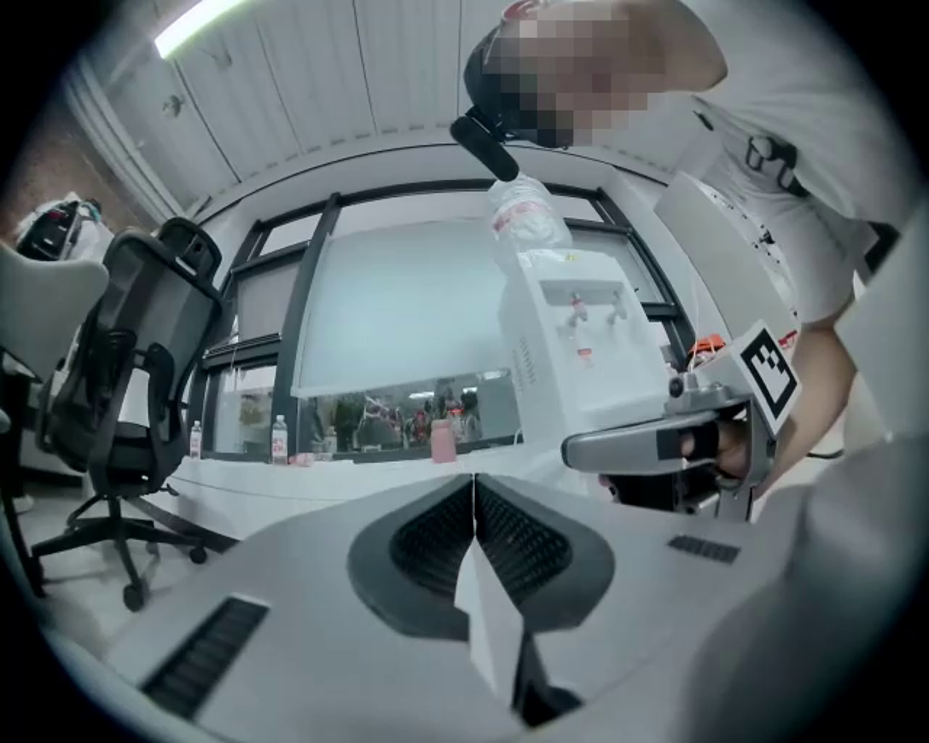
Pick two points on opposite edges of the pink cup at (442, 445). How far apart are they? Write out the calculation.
Physical size ≈ 13.4 cm
Edge pixels: (440, 420), (444, 462)
Size in pixels = √((444 - 440)² + (462 - 420)²) = 42 px
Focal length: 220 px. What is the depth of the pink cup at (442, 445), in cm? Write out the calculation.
Distance from the camera = focal length · physical size / size in pixels = 220 · 13.4 / 42 = 70.2 cm
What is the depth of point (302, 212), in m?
1.564
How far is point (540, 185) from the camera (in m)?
0.660
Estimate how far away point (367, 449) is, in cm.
100.4
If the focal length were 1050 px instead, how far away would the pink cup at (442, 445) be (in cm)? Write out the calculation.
Distance from the camera = focal length · physical size / size in pixels = 1050 · 13.4 / 42 = 335.0 cm
